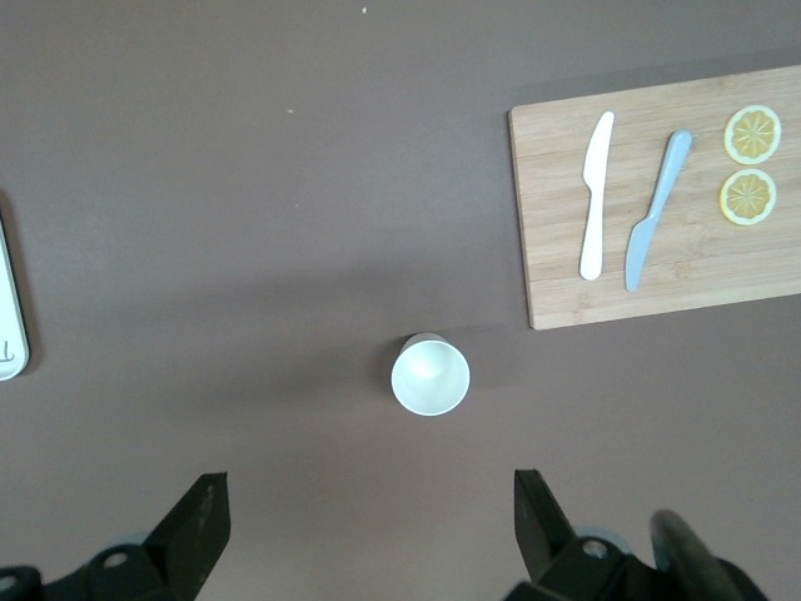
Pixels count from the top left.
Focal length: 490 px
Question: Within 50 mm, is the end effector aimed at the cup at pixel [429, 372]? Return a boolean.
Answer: False

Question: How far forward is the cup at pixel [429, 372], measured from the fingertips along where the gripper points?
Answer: 359 mm.

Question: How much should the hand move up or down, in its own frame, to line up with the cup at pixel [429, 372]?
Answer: Down by 58 mm.

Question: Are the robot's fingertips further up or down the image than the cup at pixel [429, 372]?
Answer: Down.

